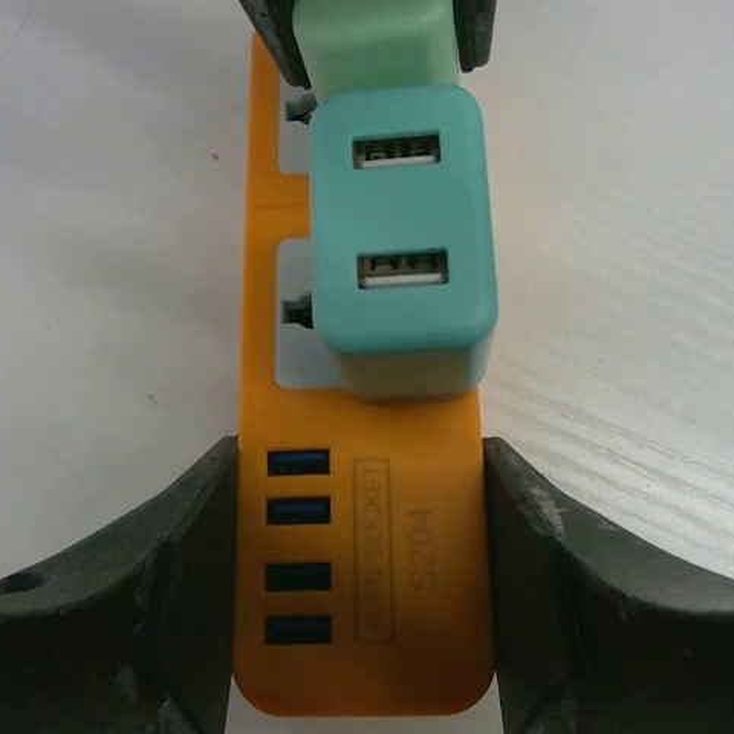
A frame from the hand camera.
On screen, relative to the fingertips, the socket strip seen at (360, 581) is lower.
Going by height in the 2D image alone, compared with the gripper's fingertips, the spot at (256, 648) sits lower.
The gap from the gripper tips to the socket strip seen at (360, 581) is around 3.5 cm.
